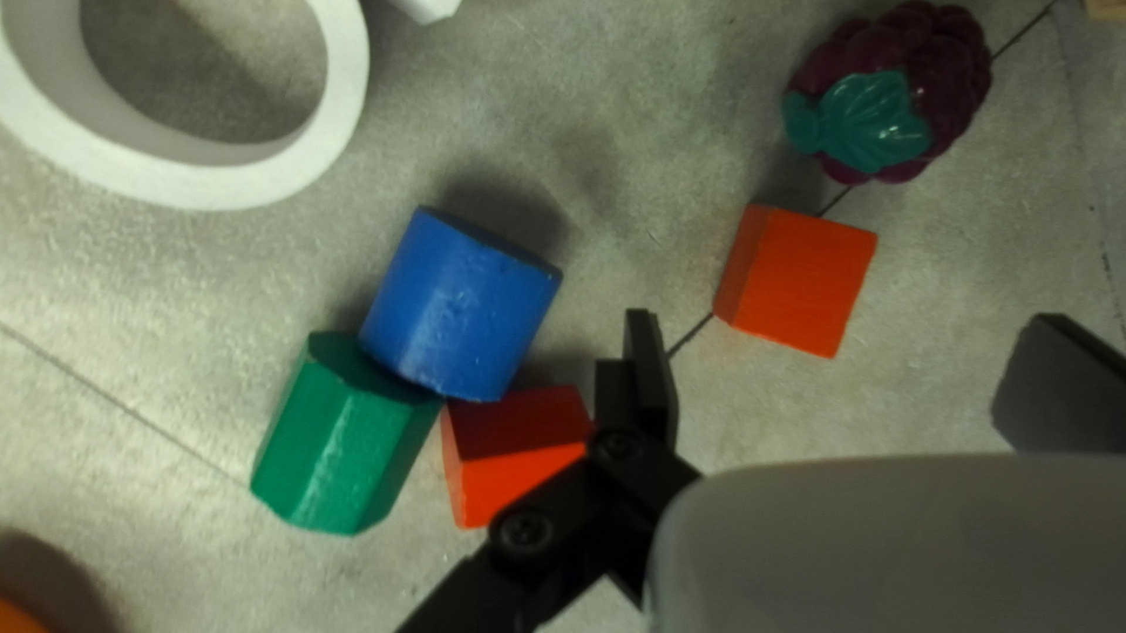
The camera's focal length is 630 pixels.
<question>How many millimetres is the dark berry from the camera along each axis? The axes are x right, y down, z forward; give signed x, y, z.</question>
<answer>[85, -58, 163]</answer>
